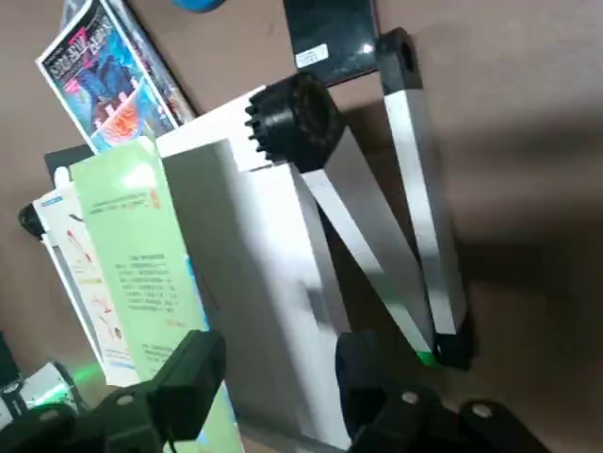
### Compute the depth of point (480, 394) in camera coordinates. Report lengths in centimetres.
30.6

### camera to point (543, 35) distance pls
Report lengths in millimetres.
211

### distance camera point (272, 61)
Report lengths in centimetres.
32.9

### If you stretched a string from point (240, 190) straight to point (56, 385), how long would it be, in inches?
48.7

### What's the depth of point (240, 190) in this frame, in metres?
0.232

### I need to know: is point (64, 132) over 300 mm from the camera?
yep

